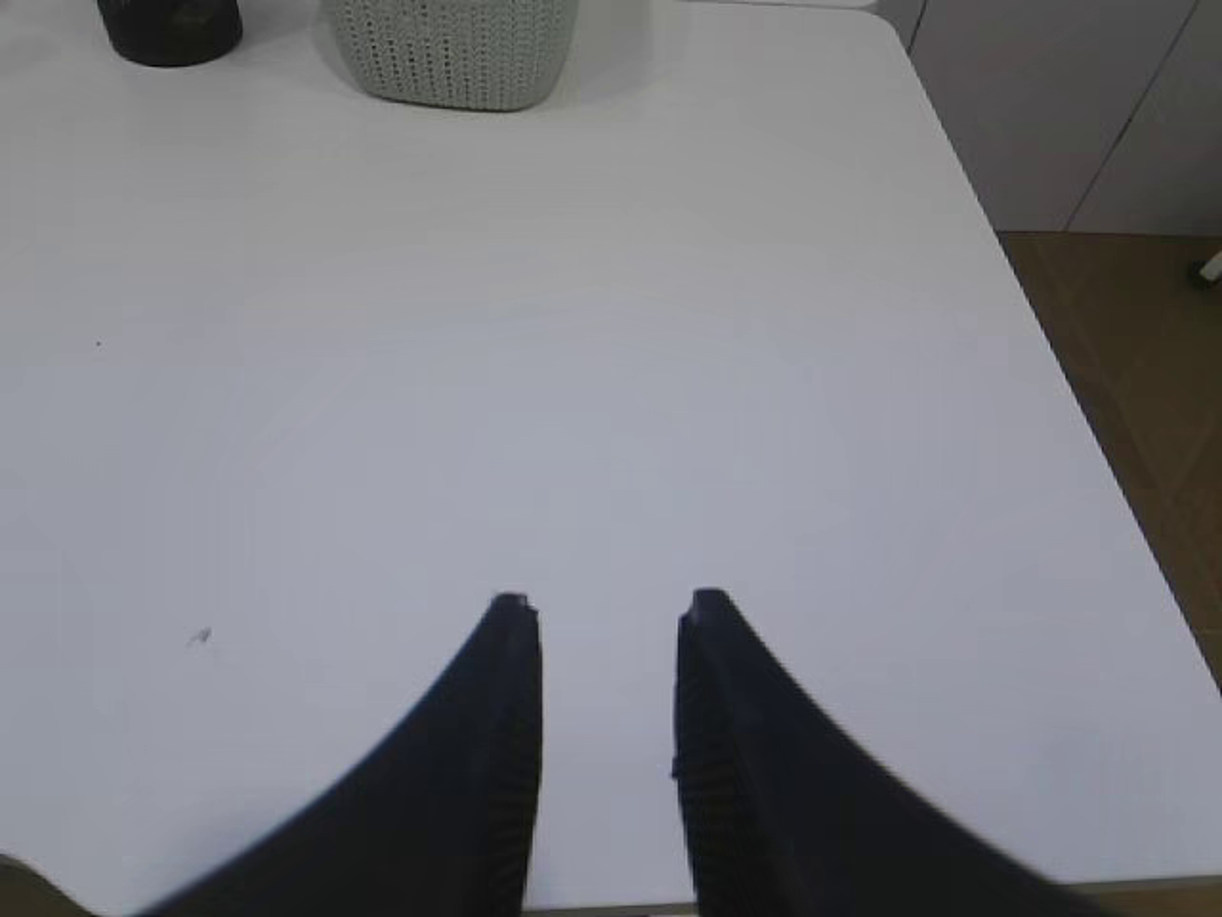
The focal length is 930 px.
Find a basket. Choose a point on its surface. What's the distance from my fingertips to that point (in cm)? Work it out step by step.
Where the fingertips would meet: at (605, 618), depth ≈ 12.1 cm
Basket: at (489, 56), depth ≈ 53.4 cm
Ahead = object depth − fingertip depth = 53.4 − 12.1 = 41.3 cm
Right of the fingertips ≈ -7.0 cm
Down from the fingertips ≈ -23.3 cm
Distance = √(ahead² + right² + down²) = √(41.3² + (-7.0)² + (-23.3)²) = 47.9 cm
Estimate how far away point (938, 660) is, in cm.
36.6
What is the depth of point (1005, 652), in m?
0.37
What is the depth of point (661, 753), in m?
0.33
